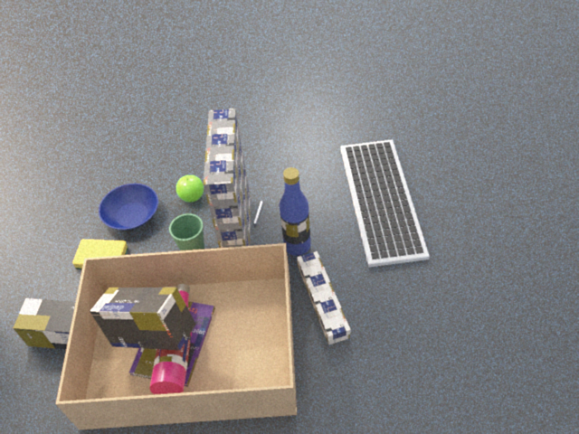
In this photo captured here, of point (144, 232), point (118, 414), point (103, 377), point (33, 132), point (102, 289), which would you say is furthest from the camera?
point (33, 132)

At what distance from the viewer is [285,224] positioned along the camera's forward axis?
50.33 inches

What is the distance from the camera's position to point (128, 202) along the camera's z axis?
147.2 cm

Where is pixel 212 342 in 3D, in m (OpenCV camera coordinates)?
(-0.153, 0.248, 1.229)

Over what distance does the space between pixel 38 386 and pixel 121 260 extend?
285 millimetres

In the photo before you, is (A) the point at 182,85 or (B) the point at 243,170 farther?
(A) the point at 182,85

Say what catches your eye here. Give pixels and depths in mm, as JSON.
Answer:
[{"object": "bowl", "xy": [128, 206], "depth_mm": 1465}, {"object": "bottle", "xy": [294, 214], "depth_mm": 1243}]

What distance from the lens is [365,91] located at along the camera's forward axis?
1.68 metres

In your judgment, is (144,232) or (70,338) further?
(144,232)

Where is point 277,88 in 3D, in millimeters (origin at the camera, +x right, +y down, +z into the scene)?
(-34, -355, 1709)

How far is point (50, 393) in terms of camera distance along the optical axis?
3.887 ft

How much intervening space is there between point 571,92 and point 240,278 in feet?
3.31

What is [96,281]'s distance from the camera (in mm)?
1279

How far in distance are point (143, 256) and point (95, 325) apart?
0.580 ft

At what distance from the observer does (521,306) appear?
48.80 inches

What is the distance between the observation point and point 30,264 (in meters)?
1.38

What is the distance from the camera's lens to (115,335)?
115.0cm

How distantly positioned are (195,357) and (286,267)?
24.8 cm
